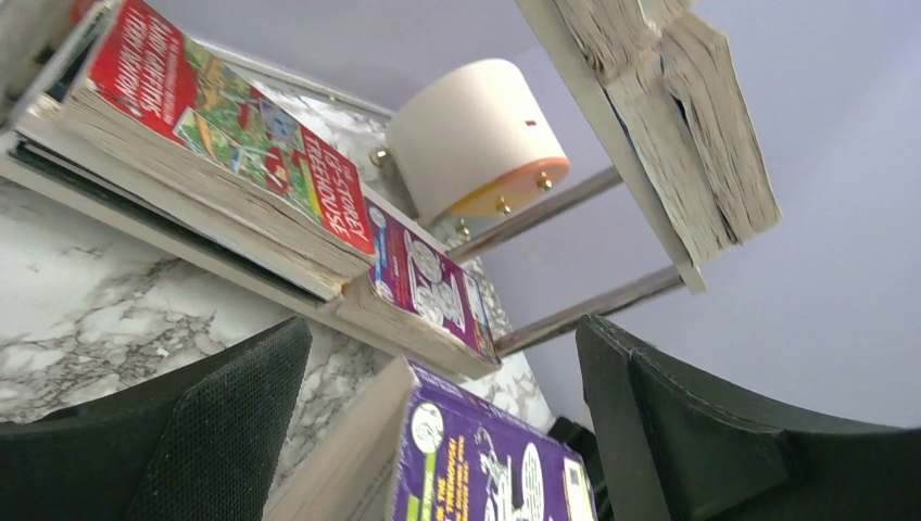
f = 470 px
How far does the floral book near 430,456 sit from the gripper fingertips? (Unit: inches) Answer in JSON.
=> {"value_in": 4.3}
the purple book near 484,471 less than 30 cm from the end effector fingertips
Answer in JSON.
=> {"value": true}
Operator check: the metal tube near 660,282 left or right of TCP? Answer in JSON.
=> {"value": "right"}
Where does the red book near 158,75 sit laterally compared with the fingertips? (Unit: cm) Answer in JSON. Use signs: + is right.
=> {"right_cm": -17.0}
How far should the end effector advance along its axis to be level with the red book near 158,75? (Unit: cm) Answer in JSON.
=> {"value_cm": 18.0}
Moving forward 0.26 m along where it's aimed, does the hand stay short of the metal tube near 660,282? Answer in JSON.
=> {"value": false}
